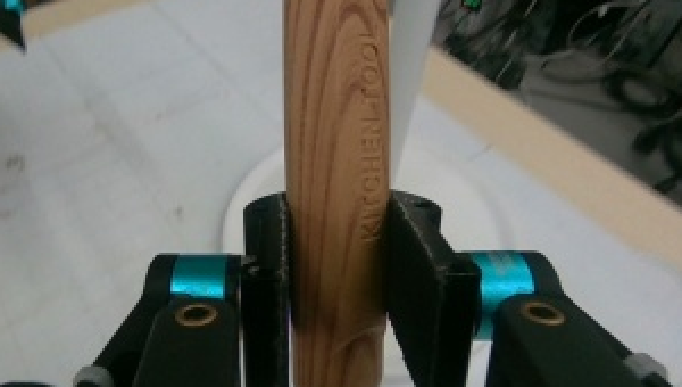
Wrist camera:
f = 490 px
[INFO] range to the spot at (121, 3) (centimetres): 57.9
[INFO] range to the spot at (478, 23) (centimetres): 161.3
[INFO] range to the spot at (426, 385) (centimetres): 8.2
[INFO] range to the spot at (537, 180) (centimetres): 40.6
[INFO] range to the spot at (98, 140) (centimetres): 41.0
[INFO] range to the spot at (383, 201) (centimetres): 10.0
